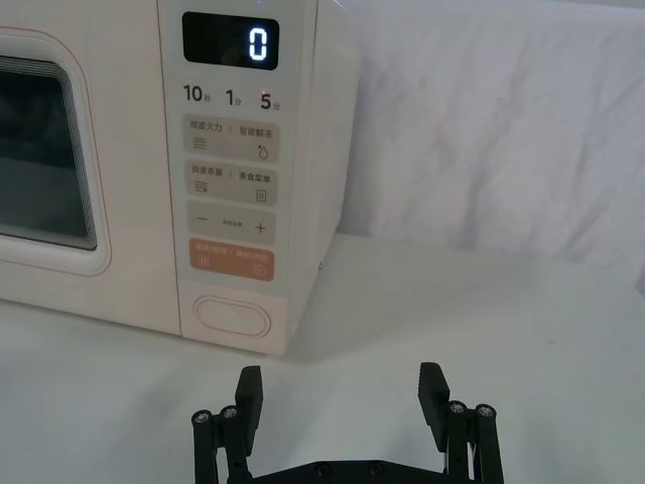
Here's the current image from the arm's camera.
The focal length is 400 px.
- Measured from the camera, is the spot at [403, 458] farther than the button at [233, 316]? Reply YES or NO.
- NO.
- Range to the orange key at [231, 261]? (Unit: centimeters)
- ~26.0 cm.
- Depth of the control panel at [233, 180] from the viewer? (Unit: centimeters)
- ~23.6 cm.
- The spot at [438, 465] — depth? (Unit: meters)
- ~0.240 m.
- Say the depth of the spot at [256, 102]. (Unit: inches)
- ~8.5 in.
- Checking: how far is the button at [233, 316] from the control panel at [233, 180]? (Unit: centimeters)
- ~9.9 cm.
